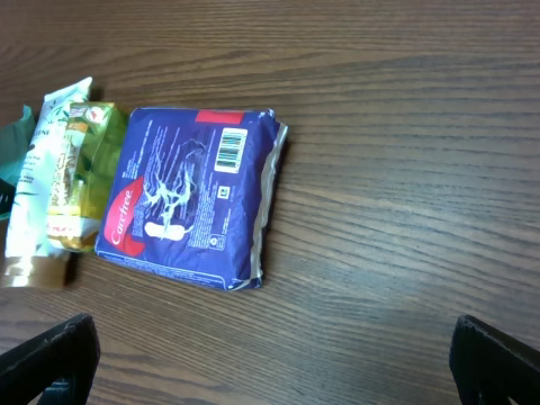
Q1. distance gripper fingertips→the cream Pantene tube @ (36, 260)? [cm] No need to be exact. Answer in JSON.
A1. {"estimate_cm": 29}

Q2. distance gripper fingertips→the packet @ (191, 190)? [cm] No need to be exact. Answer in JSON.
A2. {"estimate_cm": 18}

